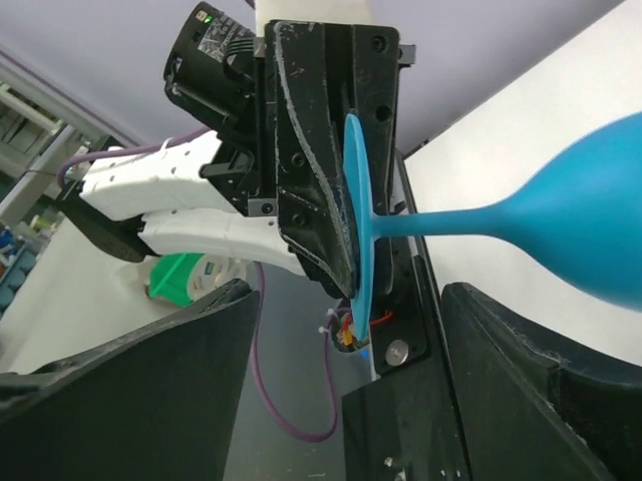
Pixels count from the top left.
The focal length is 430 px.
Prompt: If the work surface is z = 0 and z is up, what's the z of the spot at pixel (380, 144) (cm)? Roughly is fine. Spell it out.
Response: twenty-seven centimetres

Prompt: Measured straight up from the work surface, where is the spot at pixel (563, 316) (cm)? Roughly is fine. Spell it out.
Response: zero centimetres

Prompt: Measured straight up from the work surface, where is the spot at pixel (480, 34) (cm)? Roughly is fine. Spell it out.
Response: six centimetres

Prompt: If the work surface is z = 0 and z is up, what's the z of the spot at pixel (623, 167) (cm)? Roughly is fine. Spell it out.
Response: twenty-four centimetres

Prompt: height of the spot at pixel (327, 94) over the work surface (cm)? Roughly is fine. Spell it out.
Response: twenty-nine centimetres

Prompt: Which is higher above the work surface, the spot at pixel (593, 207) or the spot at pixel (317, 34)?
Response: the spot at pixel (317, 34)

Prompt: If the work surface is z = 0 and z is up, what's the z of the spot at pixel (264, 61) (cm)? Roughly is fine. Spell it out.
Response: thirty-two centimetres

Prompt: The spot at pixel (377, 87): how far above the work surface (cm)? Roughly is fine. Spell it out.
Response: twenty-eight centimetres

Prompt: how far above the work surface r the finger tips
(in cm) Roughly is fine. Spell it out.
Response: twenty-seven centimetres

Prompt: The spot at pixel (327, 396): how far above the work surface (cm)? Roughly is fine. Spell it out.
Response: zero centimetres

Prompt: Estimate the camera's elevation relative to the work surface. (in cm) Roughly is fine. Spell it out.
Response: thirty-six centimetres

